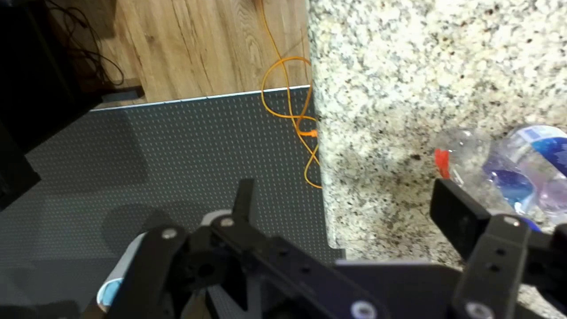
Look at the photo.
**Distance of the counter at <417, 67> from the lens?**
1.3 feet

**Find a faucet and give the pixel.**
I don't see any faucet in this image.

